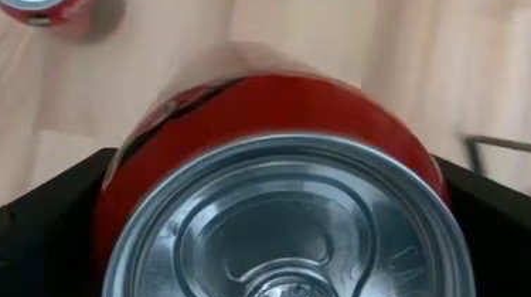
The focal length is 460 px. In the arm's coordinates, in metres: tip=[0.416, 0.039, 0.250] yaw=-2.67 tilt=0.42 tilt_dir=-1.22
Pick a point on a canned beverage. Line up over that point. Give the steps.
Canned beverage: at (276, 232)
Going straight down, the gripper lands at: (265, 164)
Offset right in the image ≈ -0.003 m
Offset up in the image ≈ -0.008 m
Image right, in the arm's axes = (cos(yaw), sin(yaw)) = (cos(-2.67), sin(-2.67)) = (-0.891, -0.454)
Image up, in the arm's axes = (-sin(yaw), cos(yaw)) = (0.454, -0.891)
Move = offset right × image right + offset up × image up = -0.003 × (-0.891, -0.454) + (-0.008) × (0.454, -0.891) = (-0.001, 0.008) m
Goal = tip + move = (0.416, 0.039) + (-0.001, 0.008) = (0.415, 0.047) m
Length of the move = √((-0.001)² + 0.008²) = 0.008 m
Lined up before the move (within 0.02 m)? 0.008 < 0.02, so yes
